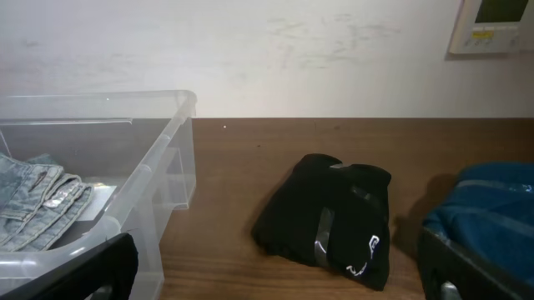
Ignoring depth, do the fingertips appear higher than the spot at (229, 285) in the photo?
Yes.
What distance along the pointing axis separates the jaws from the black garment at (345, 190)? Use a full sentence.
The approach depth from the fingertips to the black garment at (345, 190) is about 189 mm.
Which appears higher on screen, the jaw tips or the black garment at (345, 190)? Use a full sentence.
The black garment at (345, 190) is higher in the photo.
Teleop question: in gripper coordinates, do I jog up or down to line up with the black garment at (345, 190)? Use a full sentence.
For pointing at the black garment at (345, 190), the required vertical shift in the end effector's frame is down.
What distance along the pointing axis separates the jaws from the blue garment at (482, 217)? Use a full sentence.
The approach depth from the fingertips to the blue garment at (482, 217) is about 143 mm.
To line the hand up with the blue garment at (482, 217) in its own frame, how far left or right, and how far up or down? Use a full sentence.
The sideways and vertical offset from the gripper's axis to the blue garment at (482, 217) is 215 mm right and 101 mm down.
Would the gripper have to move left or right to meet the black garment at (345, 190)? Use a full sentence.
Horizontally, the black garment at (345, 190) is offset from the gripper to the right.
